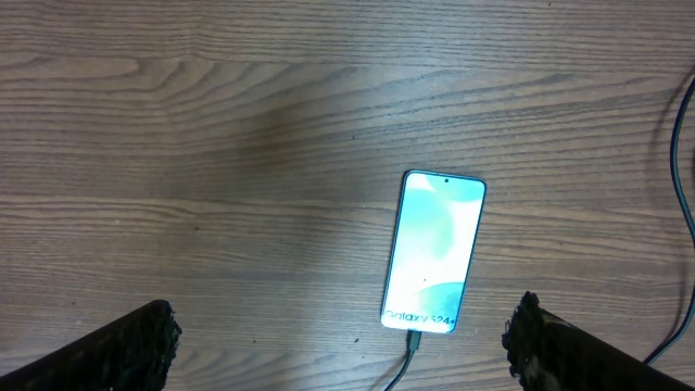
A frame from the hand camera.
What's the camera depth reading for the spot at (x=487, y=354)?
a) 36.8 cm
b) 17.6 cm
c) 8.4 cm
d) 77.0 cm
a
If I'm looking through this camera, how far away is the spot at (x=657, y=162)?
a) 32.2 cm
b) 52.9 cm
a
Estimate the real-world distance between the spot at (x=117, y=260) and the spot at (x=657, y=162).
a) 162.2 cm
b) 51.8 cm
c) 91.7 cm
d) 29.3 cm
b
Between the spot at (x=189, y=350) and the spot at (x=40, y=268), how far is it?
a) 16.4 cm
b) 35.7 cm
c) 3.5 cm
d) 7.5 cm
a
How far back from the lens is the spot at (x=117, y=260)?
a) 16.6 cm
b) 34.0 cm
c) 8.1 cm
b
